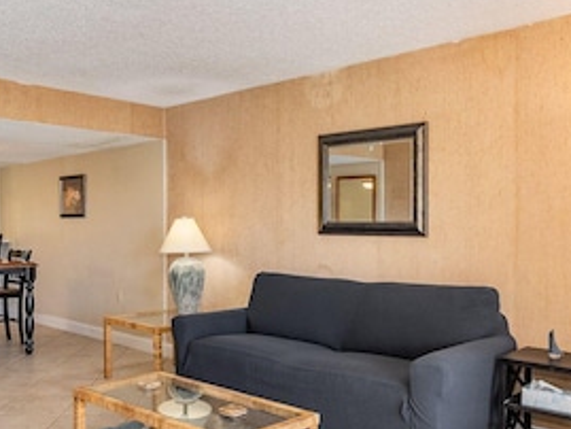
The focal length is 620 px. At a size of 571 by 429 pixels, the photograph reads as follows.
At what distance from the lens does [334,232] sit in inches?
173

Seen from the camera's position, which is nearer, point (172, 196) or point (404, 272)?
point (404, 272)

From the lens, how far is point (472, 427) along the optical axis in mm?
2995

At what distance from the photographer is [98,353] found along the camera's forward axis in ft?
18.7

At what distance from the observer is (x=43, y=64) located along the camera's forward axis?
4.18 m

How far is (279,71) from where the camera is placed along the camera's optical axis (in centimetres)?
448

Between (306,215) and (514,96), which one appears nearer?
(514,96)

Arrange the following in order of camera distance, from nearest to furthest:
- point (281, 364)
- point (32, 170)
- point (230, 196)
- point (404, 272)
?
point (281, 364) < point (404, 272) < point (230, 196) < point (32, 170)

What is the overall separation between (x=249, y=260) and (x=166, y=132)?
1.58 metres

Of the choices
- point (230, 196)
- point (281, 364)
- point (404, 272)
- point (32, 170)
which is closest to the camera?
point (281, 364)

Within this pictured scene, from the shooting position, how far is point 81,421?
9.88ft

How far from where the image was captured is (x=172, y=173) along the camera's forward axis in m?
5.66

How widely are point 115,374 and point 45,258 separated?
3.12 metres

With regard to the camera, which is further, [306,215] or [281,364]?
[306,215]

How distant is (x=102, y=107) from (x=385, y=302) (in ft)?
9.92

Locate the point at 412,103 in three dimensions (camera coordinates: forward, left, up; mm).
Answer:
(4014, -795, 703)

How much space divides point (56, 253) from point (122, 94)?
2.87 metres

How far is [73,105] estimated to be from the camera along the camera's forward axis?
5.03 meters

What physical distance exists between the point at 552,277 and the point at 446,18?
1.51m

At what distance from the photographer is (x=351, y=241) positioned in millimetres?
4336

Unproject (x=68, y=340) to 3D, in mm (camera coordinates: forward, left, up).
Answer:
(6306, 2301, -1338)

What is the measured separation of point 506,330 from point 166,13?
2497mm

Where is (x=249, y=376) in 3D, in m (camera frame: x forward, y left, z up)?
(3.51, 0.22, -0.94)
